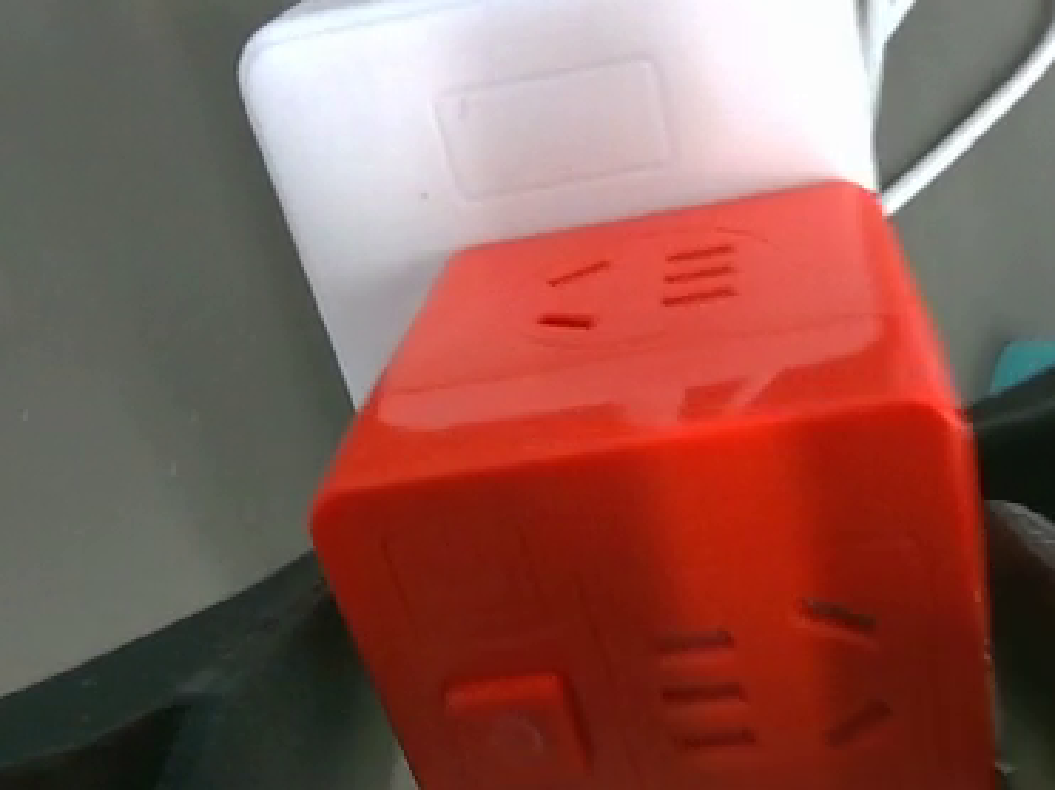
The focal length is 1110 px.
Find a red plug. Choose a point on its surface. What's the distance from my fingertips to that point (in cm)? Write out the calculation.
Where the fingertips would meet: at (698, 531), depth ≈ 14.9 cm
Red plug: at (649, 515), depth ≈ 9.3 cm
Ahead = object depth − fingertip depth = 9.3 − 14.9 = -5.6 cm
Right of the fingertips ≈ -0.4 cm
Down from the fingertips ≈ -0.9 cm
Distance = √(ahead² + right² + down²) = √((-5.6)² + (-0.4)² + (-0.9)²) = 5.7 cm
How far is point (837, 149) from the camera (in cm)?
14.2
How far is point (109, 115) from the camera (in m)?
0.217
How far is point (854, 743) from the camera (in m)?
0.104
